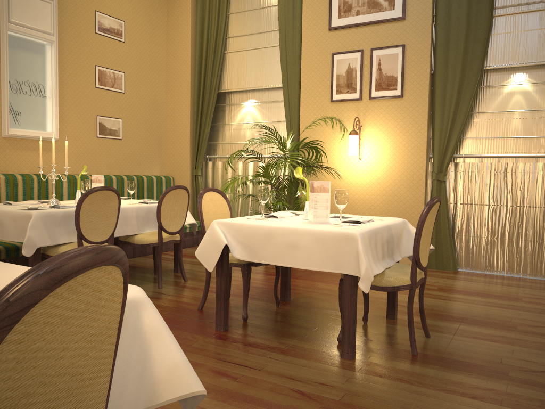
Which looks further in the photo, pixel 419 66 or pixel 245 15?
pixel 245 15

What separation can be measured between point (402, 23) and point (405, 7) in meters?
0.18

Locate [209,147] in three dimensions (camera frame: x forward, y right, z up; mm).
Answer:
(7328, -979, 880)

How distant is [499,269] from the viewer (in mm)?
5314

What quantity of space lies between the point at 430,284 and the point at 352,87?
260 cm

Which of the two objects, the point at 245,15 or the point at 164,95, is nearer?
the point at 245,15

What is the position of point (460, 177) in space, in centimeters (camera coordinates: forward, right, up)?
(548, 218, 31)

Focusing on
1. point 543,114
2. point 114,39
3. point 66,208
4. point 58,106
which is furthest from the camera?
point 114,39

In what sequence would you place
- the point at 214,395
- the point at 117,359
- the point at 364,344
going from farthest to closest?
the point at 364,344 > the point at 214,395 > the point at 117,359

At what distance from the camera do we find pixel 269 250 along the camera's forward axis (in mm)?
2927

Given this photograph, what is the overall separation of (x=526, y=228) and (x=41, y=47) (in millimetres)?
5949

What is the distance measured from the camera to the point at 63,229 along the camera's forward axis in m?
3.75

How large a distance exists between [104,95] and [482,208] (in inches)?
197

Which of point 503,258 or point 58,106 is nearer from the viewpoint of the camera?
point 503,258

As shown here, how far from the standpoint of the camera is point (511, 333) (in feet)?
10.7

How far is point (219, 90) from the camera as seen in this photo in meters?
7.04

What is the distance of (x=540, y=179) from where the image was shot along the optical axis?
5.09 metres

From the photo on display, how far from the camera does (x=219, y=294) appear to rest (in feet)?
10.5

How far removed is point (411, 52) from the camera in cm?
552

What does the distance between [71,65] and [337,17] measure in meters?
3.39

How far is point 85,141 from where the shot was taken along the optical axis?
6.15 metres

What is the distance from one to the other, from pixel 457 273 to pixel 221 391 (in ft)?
12.4

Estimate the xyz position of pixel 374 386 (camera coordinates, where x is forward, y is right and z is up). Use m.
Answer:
(2.40, 0.52, -0.93)
